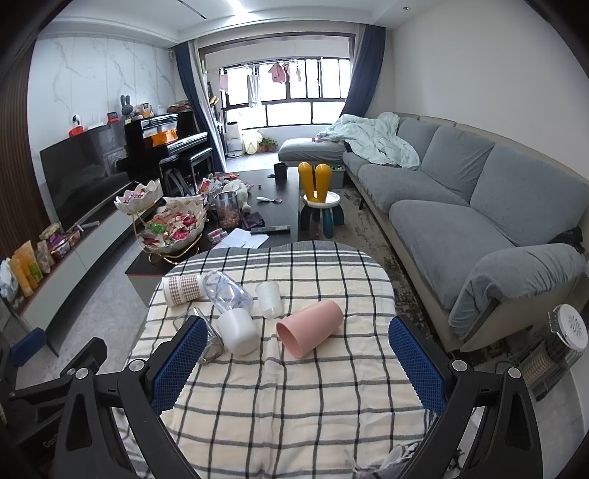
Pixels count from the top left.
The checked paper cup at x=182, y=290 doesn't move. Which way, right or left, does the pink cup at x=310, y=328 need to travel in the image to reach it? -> Left
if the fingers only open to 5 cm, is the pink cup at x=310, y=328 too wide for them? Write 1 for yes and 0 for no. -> 1
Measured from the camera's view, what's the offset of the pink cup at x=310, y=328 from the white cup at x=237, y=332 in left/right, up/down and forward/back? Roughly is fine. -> 12 cm right, 1 cm up, 0 cm back
